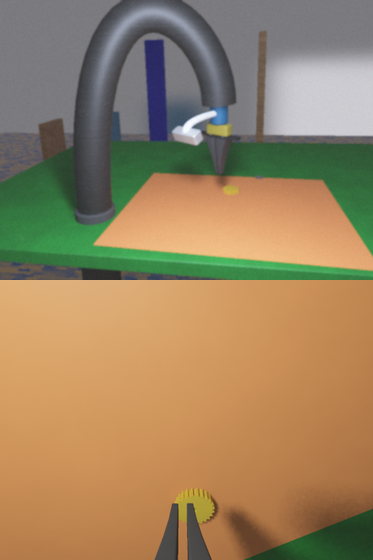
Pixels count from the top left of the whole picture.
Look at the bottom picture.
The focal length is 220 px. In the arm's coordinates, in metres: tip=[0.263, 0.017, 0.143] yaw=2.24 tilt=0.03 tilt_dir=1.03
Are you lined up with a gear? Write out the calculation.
Gear: at (199, 502)
Where the gripper would land: (181, 446)
Error right in the image ~ 0.018 m
Error up in the image ~ -0.059 m
Image right, in the arm's axes = (cos(yaw), sin(yaw)) = (cos(2.24), sin(2.24)) = (-0.620, 0.784)
Image up, in the arm's axes = (-sin(yaw), cos(yaw)) = (-0.784, -0.620)
Move = error right * image right + error up * image up = 0.018 * (-0.620, 0.784) + (-0.059) * (-0.784, -0.620) = (0.035, 0.051) m
New position = tip + move = (0.263, 0.017) + (0.035, 0.051) = (0.298, 0.068) m
Distance to move = sqrt(0.035**2 + 0.051**2) = 0.062 m
Lined up (within 0.02 m)? 0.062 >= 0.02, so no
